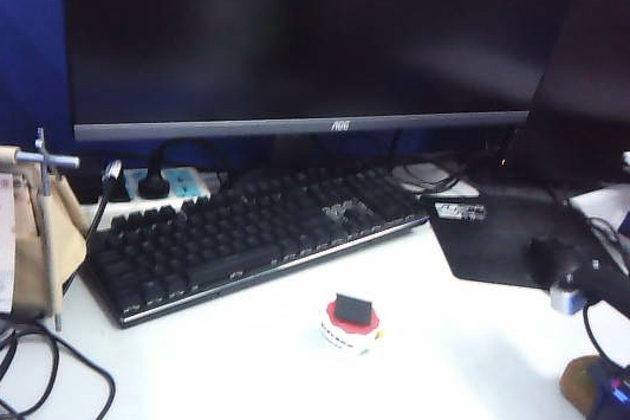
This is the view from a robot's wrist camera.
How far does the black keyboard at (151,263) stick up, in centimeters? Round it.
around 5cm
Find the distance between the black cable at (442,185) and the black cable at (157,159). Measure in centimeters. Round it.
around 46cm
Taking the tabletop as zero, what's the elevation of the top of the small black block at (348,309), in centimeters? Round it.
around 6cm
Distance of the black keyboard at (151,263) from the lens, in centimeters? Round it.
around 55cm
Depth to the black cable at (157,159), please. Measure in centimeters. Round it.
around 65cm
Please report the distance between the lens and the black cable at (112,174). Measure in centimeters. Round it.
around 57cm
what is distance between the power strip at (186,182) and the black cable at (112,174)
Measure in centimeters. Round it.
around 14cm
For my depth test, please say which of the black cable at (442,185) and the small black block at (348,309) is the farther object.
the black cable
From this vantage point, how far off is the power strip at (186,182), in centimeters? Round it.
around 70cm
